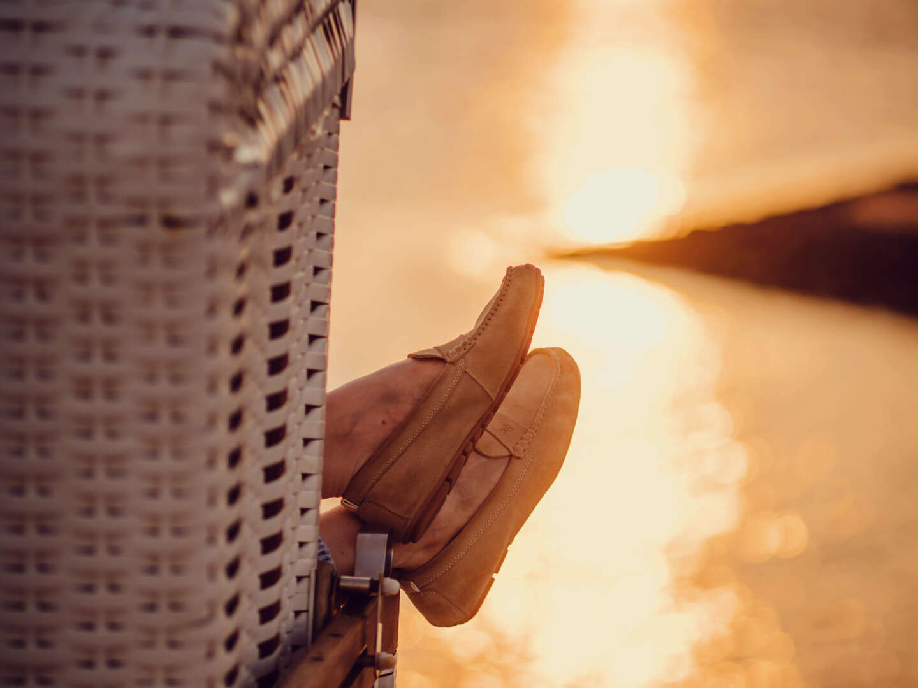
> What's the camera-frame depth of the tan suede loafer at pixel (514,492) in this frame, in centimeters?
The camera is 112.4 centimeters from the tan suede loafer at pixel (514,492).
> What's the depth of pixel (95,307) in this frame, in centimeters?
The camera is 66.1 centimeters from pixel (95,307).
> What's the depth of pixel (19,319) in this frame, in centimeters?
The camera is 65.9 centimeters from pixel (19,319).
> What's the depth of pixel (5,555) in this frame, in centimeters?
The camera is 67.5 centimeters from pixel (5,555).
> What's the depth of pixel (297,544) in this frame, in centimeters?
The camera is 76.9 centimeters from pixel (297,544).
